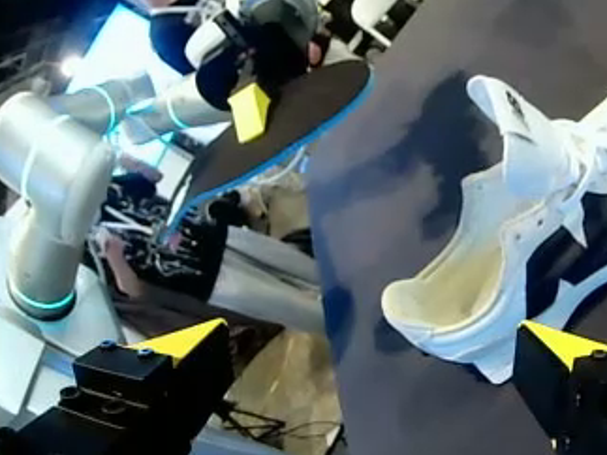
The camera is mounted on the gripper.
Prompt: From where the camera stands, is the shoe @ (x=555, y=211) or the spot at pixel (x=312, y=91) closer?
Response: the shoe @ (x=555, y=211)

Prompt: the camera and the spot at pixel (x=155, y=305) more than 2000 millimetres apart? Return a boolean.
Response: true

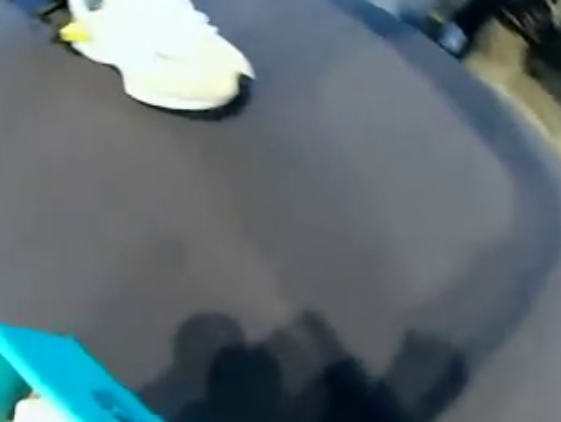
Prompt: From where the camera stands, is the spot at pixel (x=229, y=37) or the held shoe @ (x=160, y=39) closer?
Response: the held shoe @ (x=160, y=39)

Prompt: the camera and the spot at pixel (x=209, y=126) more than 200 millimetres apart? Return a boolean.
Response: true

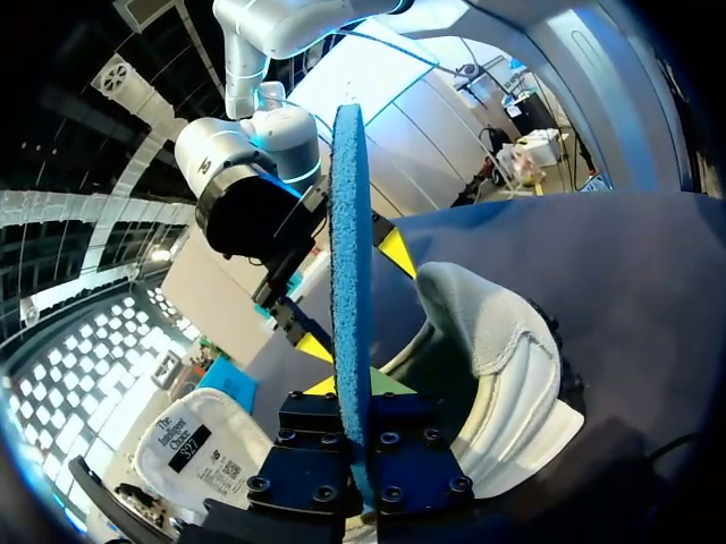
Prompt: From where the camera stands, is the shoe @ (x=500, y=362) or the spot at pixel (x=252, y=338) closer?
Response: the shoe @ (x=500, y=362)

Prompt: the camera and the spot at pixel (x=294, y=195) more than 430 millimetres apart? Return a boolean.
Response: false

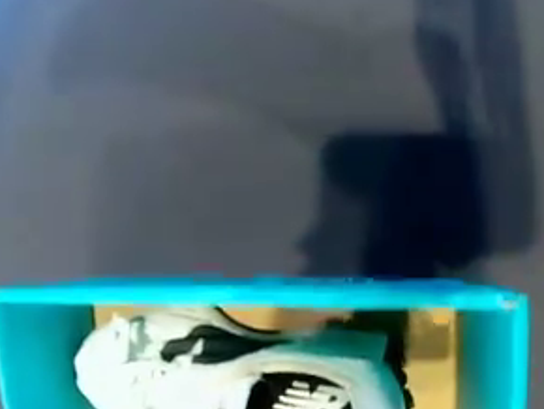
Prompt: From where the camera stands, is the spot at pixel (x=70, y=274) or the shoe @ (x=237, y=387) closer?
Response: the shoe @ (x=237, y=387)

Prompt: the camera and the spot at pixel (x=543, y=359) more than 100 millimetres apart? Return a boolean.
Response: true

